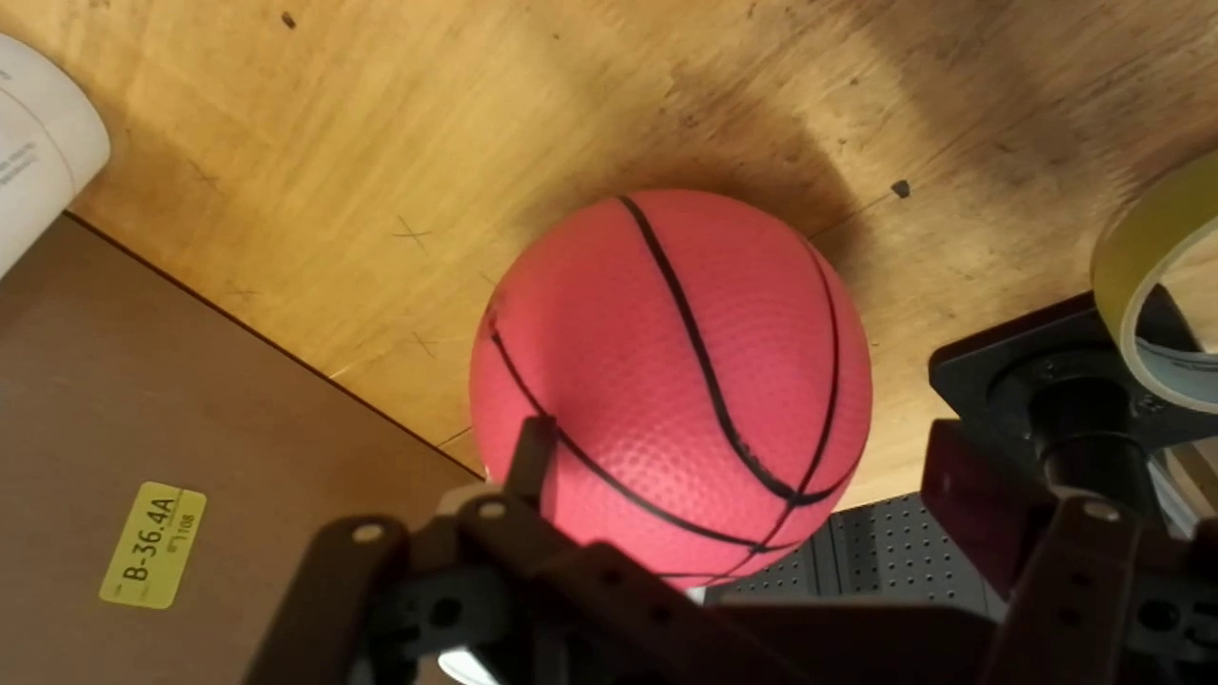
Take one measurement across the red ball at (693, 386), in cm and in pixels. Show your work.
Actual span ≈ 10.7 cm
Endpoints: (492, 297), (858, 460)
Span in pixels = √((858 - 492)² + (460 - 297)²) = 401 px
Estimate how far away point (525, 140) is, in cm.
22.9
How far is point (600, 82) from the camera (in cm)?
20.8
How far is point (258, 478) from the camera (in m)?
0.321
